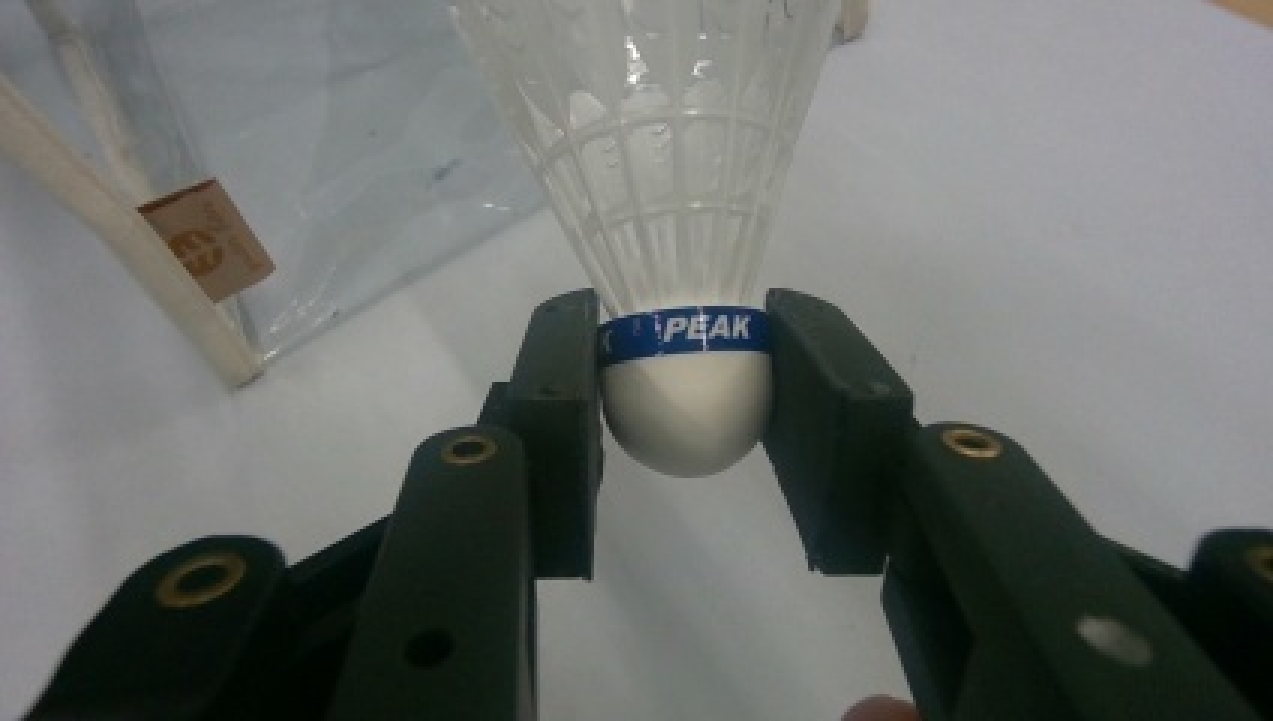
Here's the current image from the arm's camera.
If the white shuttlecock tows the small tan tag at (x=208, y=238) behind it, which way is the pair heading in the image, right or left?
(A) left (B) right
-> B
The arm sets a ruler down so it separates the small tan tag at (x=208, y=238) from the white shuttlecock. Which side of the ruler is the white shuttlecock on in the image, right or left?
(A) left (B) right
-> B
